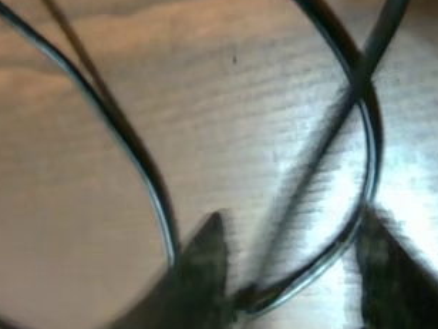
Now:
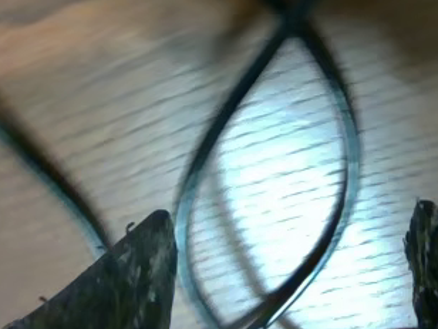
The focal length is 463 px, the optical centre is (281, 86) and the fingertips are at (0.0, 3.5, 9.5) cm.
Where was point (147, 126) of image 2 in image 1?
[206, 111]
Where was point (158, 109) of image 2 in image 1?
[216, 98]
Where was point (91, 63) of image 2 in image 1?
[166, 54]
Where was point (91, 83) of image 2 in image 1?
[165, 70]
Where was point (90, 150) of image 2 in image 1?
[159, 124]
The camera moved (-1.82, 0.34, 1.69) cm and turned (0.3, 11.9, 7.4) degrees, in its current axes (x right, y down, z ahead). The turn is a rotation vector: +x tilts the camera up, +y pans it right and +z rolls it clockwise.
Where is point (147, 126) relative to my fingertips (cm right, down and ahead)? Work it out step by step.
Same point in image 1: (206, 111)
Lens distortion: small
With the camera's turn undone = (206, 111) rotated by (-0.3, -11.9, -7.4) degrees = (107, 131)
Disparity in x = 107 - 147 = -40 px
Pixels from centre = 107 - 281 = -174 px
Depth = (focal length * move right - pixels from centre * move ahead) / disparity = (463 * (-1.82) - (-174) * 1.69) / (-40) = (-842.66 - (-294.06)) / (-40) = -548.6 / (-40) = 13.7 cm
Right of the camera = (x - centre x) * depth / focal length = (147 - 281) * 13.7 / 463 = -4.0 cm
Down from the camera = (y - centre y) * depth / focal length = (126 - 86) * 13.7 / 463 = 1.2 cm
From the fingertips = (right, down, depth) - fingertips = (-4.0, 1.2, 13.7) - (0.0, 3.5, 9.5) = (-4.0, -2.3, 4.2) cm
Would the fingertips close on that exact spot? no
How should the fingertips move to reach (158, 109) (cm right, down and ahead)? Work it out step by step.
Same point in image 1: (216, 98)
Lens distortion: small
With the camera's turn undone = (216, 98) rotated by (-0.3, -11.9, -7.4) degrees = (116, 116)
Disparity in x = 116 - 158 = -42 px
Pixels from centre = 116 - 281 = -165 px
Depth = (focal length * move right - pixels from centre * move ahead) / disparity = (463 * (-1.82) - (-165) * 1.69) / (-42) = (-842.66 - (-278.85)) / (-42) = -563.81 / (-42) = 13.4 cm
Right of the camera = (x - centre x) * depth / focal length = (158 - 281) * 13.4 / 463 = -3.6 cm
Down from the camera = (y - centre y) * depth / focal length = (109 - 86) * 13.4 / 463 = 0.7 cm
From the fingertips = (right, down, depth) - fingertips = (-3.6, 0.7, 13.4) - (0.0, 3.5, 9.5) = (-3.6, -2.8, 3.9) cm
Would the fingertips close on that exact spot? no
